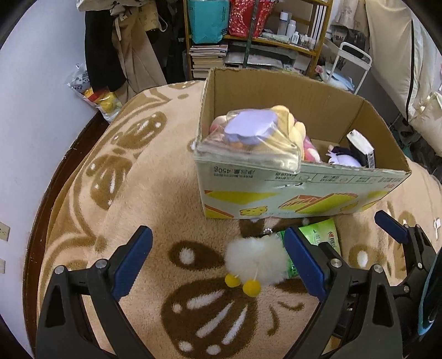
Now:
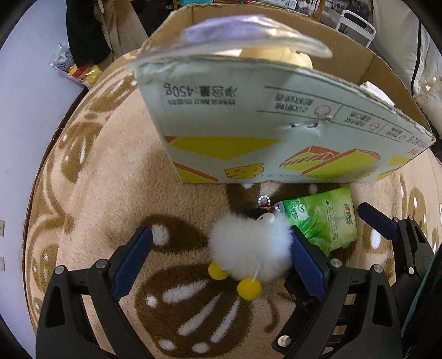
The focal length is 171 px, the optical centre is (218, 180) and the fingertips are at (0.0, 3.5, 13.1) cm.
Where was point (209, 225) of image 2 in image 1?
[225, 248]
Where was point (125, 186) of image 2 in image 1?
[160, 218]
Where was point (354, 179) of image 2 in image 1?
[339, 212]
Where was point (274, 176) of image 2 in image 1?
[274, 213]
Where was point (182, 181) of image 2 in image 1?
[205, 216]
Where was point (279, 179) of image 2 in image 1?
[278, 216]
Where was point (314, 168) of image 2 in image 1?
[304, 208]
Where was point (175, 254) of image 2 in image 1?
[199, 271]
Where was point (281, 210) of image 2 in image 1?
[279, 237]
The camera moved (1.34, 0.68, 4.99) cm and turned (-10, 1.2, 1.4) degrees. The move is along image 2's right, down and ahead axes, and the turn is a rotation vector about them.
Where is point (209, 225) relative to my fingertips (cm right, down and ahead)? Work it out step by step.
Match in image 1: (225, 248)
Lens distortion: too large to triangulate
Depth by eye ≈ 13.5 cm
Right of the camera = (x − centre x) × depth / focal length = (209 − 218) × 13.5 / 171 = -0.7 cm
Down from the camera = (y − centre y) × depth / focal length = (225 − 180) × 13.5 / 171 = 3.6 cm
From the fingertips = (right, down, depth) − fingertips = (-0.7, 3.6, 13.5) − (0.0, 3.5, 13.1) = (-0.7, 0.1, 0.4) cm
Between the fingers? yes
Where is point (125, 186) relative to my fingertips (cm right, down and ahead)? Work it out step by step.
Match in image 1: (160, 218)
Lens distortion: too large to triangulate
Depth by eye ≈ 14.5 cm
Right of the camera ≈ -8.8 cm
Down from the camera ≈ 0.6 cm
From the fingertips = (right, down, depth) − fingertips = (-8.8, 0.6, 14.5) − (0.0, 3.5, 13.1) = (-8.8, -2.9, 1.4) cm
Between the fingers? no
